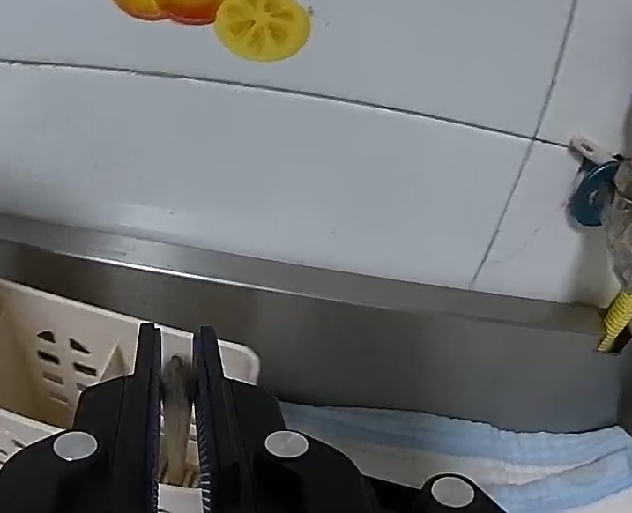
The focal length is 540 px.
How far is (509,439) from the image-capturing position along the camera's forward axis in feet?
1.32

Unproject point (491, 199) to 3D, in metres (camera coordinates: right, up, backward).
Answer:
(0.105, 0.031, -0.307)

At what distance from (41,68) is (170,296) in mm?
155

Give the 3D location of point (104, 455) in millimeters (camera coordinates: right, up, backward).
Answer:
(-31, -32, -77)

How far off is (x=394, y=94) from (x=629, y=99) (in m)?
0.14

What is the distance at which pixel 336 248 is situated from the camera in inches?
13.00

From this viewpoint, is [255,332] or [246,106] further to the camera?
[255,332]

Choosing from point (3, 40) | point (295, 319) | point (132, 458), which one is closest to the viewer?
point (132, 458)

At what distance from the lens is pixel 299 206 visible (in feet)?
1.02

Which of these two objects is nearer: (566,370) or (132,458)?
(132,458)

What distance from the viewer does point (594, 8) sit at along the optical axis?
0.23 meters

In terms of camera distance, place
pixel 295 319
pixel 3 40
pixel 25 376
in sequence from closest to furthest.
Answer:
pixel 3 40
pixel 25 376
pixel 295 319

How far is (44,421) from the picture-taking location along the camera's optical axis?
0.30m

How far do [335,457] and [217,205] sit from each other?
24.3 cm

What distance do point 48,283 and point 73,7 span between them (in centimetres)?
17.7

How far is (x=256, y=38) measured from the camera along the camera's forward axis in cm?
24.7

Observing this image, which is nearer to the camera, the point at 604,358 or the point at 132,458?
the point at 132,458

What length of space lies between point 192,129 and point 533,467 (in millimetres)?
354

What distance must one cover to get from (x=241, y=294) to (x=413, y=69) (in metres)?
0.16

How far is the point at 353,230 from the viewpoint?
32.2 centimetres

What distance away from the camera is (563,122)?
0.898 ft

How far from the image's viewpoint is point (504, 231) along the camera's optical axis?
32.1 cm

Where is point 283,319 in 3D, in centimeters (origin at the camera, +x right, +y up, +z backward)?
(-1.9, -3.9, -33.3)
